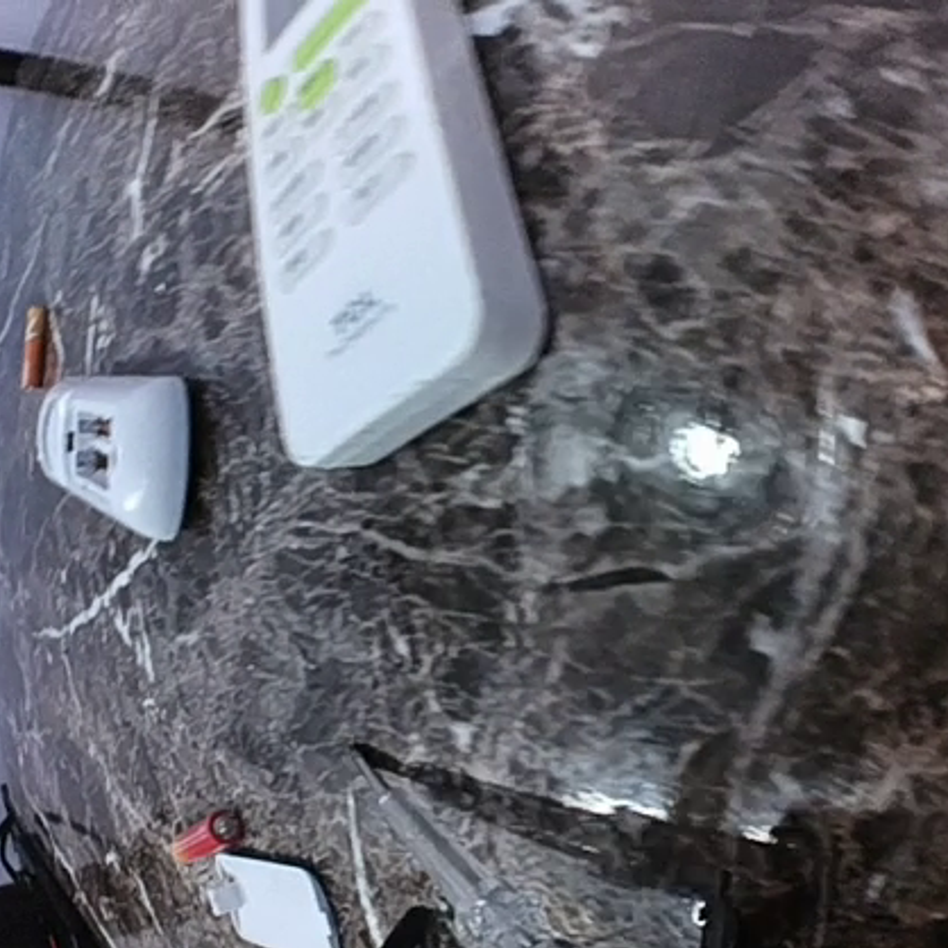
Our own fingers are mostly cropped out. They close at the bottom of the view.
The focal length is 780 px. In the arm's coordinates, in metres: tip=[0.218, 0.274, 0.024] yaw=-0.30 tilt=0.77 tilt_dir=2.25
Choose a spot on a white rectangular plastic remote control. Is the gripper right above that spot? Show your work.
White rectangular plastic remote control: at (398, 271)
Where the gripper would land: (643, 891)
Error right in the image ≈ -0.033 m
Error up in the image ≈ 0.092 m
Image right, in the arm's axes = (cos(yaw), sin(yaw)) = (cos(-0.30), sin(-0.30)) = (0.955, -0.296)
Image up, in the arm's axes = (-sin(yaw), cos(yaw)) = (0.296, 0.955)
Move = error right · image right + error up · image up = -0.033 · (0.955, -0.296) + 0.092 · (0.296, 0.955) = (-0.004, 0.098) m
New position = tip + move = (0.218, 0.274) + (-0.004, 0.098) = (0.214, 0.372) m
Length of the move = √((-0.004)² + 0.098²) = 0.098 m
Lined up (within 0.02 m)? 0.098 ≥ 0.02, so no
